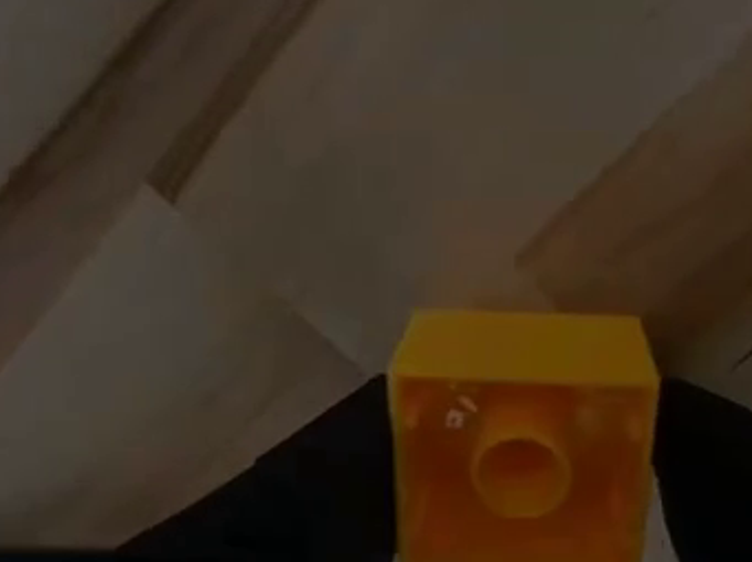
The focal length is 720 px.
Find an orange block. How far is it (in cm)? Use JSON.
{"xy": [523, 388], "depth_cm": 8.4}
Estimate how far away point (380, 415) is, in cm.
9.0
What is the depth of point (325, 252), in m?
0.104
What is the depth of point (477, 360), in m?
0.089
